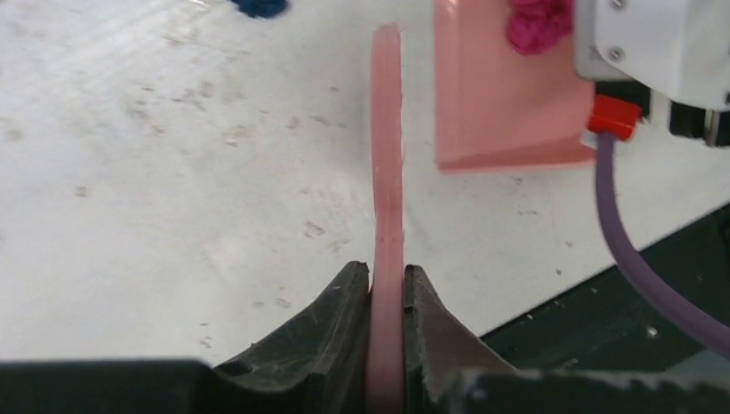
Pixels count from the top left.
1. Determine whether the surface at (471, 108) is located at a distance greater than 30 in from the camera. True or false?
False.
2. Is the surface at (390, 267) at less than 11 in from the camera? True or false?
True.
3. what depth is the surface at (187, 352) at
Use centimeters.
Roughly 37.0 cm from the viewpoint.
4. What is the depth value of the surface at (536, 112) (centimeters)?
Looks like 34.2 cm.
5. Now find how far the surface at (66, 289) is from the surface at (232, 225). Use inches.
Roughly 4.5 in.
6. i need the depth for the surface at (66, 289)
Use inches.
Its depth is about 13.6 in.
